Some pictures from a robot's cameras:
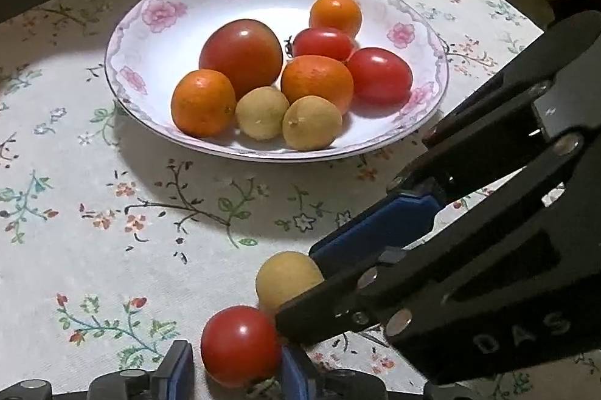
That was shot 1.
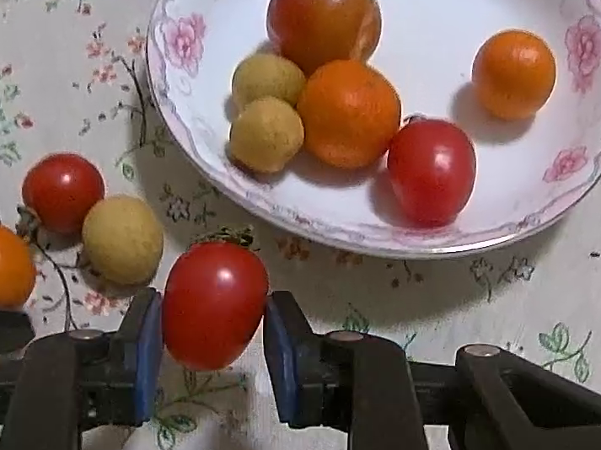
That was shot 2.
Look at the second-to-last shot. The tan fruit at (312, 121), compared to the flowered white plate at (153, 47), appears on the right side in the image.
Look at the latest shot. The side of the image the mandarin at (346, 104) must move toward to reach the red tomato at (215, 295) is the left.
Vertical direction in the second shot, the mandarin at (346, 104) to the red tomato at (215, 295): down.
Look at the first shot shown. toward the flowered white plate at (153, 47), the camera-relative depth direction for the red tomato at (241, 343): farther
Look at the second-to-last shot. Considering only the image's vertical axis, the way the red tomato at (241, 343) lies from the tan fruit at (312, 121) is down.
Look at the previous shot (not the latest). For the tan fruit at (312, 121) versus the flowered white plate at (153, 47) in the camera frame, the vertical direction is down.
